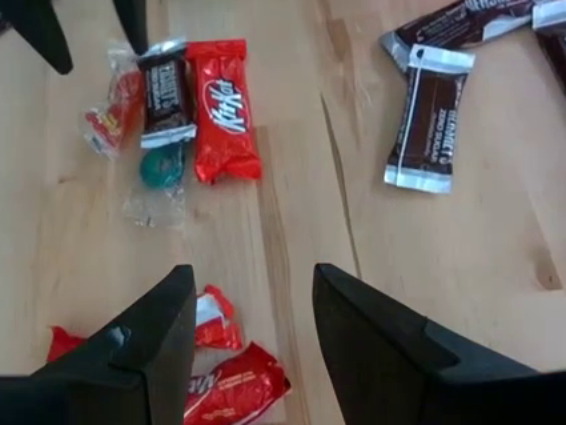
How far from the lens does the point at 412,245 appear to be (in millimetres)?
221

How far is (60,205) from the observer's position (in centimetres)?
24.3

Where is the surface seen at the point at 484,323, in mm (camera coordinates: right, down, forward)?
(89, 50, 208)

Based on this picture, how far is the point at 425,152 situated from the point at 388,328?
169 mm

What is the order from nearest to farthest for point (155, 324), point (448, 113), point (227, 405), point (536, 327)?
point (155, 324)
point (227, 405)
point (536, 327)
point (448, 113)

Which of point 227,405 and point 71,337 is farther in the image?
point 71,337

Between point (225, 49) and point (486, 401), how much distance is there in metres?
0.241

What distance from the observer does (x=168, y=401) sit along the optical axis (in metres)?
0.070

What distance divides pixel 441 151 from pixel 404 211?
35 mm

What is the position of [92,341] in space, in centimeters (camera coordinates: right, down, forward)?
(-2.9, 2.0, 6.3)

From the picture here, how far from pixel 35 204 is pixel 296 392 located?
0.605 ft

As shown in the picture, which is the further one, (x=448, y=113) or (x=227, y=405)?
(x=448, y=113)

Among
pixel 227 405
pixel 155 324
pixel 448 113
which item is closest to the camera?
pixel 155 324

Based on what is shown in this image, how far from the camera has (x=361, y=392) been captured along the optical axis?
0.083 m

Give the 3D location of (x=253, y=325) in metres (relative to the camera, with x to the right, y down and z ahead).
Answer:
(-0.015, 0.056, 0.214)

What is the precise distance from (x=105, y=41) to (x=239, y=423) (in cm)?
25.0

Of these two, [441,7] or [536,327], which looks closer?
[536,327]

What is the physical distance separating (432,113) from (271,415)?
16.8cm

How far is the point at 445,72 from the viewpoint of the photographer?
239mm

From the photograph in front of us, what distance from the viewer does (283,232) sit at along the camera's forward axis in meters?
0.228

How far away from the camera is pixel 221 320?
193mm

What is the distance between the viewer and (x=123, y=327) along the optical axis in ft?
0.224

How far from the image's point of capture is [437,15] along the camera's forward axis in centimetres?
25.2
